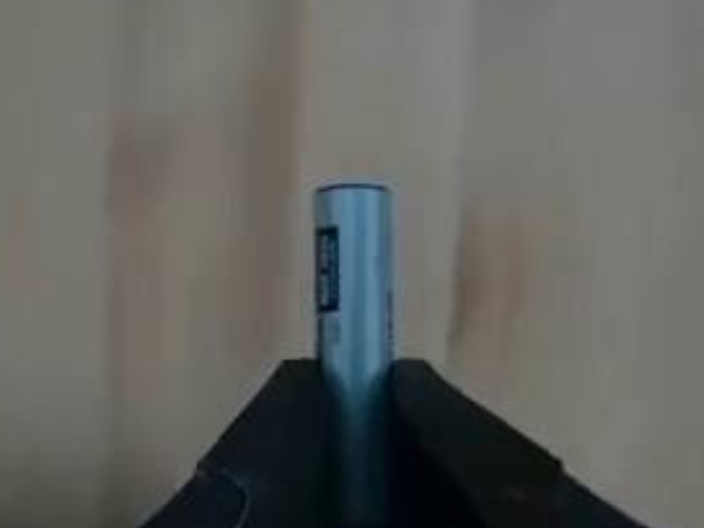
Operator: Looking at this photo, what's the depth of point 606,309? No need to be exact.
Robot: 22 centimetres
Operator: Looking at this photo, what's the depth of point 141,402? No need to be exact.
Robot: 22 centimetres
Operator: Looking at this photo, what's the depth of the pale silvery battery located at 355,286? No need to be exact.
Robot: 11 centimetres
